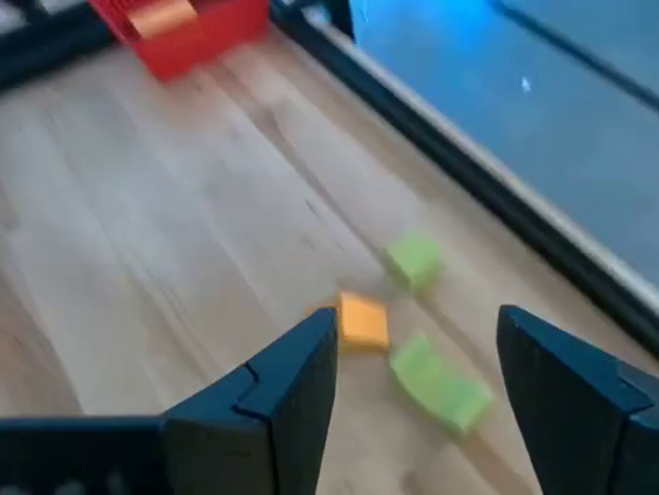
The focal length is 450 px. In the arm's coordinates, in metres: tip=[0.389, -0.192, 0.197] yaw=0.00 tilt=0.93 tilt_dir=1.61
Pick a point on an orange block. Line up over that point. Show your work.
Orange block: at (361, 311)
Going straight down, the gripper lands at: (411, 449)
Gap right in the image: about -0.032 m
Gap up in the image: about 0.084 m
Image right, in the arm's axes = (cos(yaw), sin(yaw)) = (cos(0.00), sin(0.00)) = (1.000, 0.000)
Image up, in the arm's axes = (-sin(yaw), cos(yaw)) = (0.000, 1.000)
Move = gap right * image right + gap up * image up = -0.032 * (1.000, 0.000) + 0.084 * (0.000, 1.000) = (-0.032, 0.084) m
Target = tip + move = (0.389, -0.192) + (-0.032, 0.084) = (0.357, -0.108) m
Length of the move = sqrt((-0.032)^2 + 0.084^2) = 0.090 m
Lined up before the move (within 0.02 m)? 0.090 >= 0.02, so no
